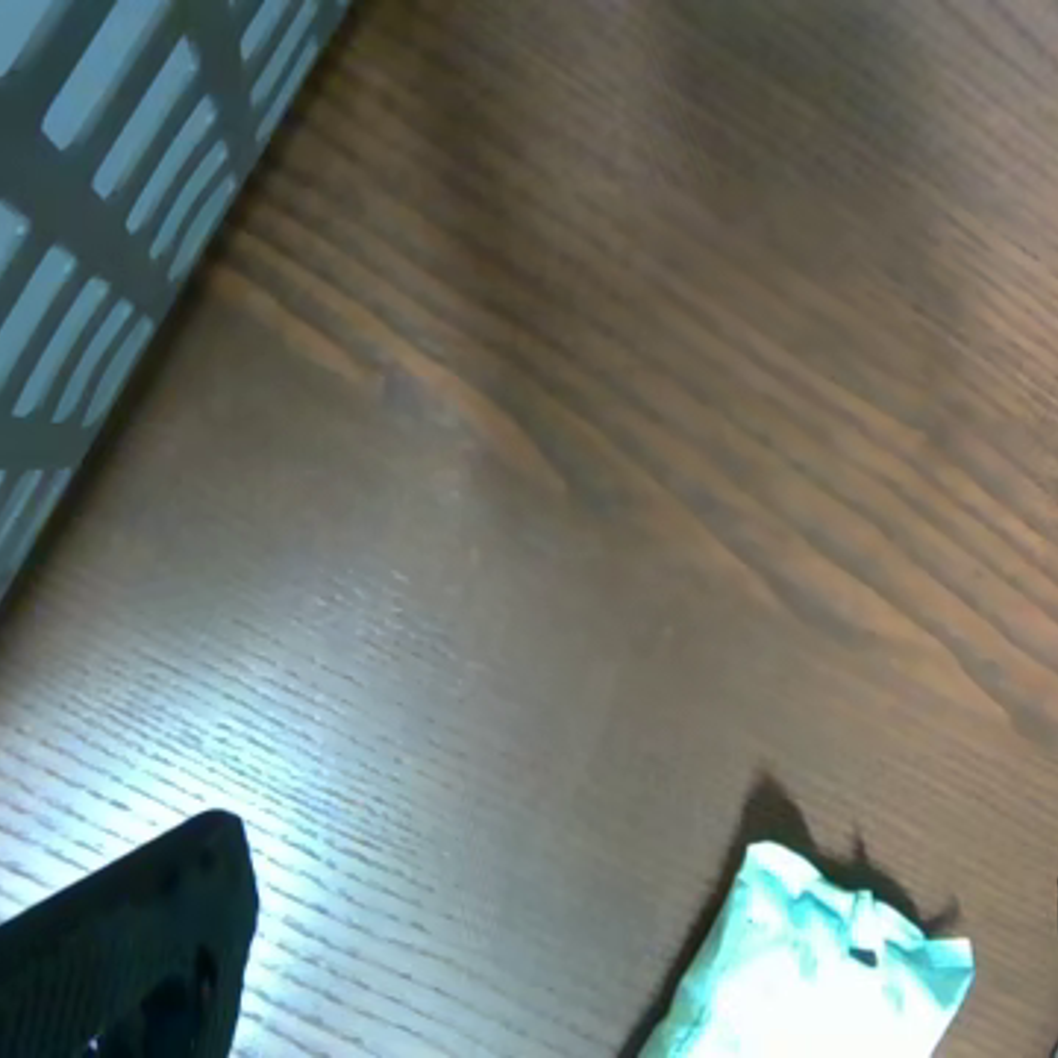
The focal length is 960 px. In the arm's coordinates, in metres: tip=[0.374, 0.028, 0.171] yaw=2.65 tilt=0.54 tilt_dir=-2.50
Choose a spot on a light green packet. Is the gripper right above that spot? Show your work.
Light green packet: at (818, 974)
Going straight down, the gripper lands at: (494, 663)
Gap right in the image ≈ 0.089 m
Gap up in the image ≈ -0.085 m
Image right, in the arm's axes = (cos(yaw), sin(yaw)) = (cos(2.65), sin(2.65)) = (-0.882, 0.472)
Image up, in the arm's axes = (-sin(yaw), cos(yaw)) = (-0.472, -0.882)
Move = gap right × image right + gap up × image up = 0.089 × (-0.882, 0.472) + (-0.085) × (-0.472, -0.882) = (-0.038, 0.117) m
Goal = tip + move = (0.374, 0.028) + (-0.038, 0.117) = (0.336, 0.145) m
Length of the move = √((-0.038)² + 0.117²) = 0.123 m
Lined up (within 0.02 m)? 0.123 ≥ 0.02, so no
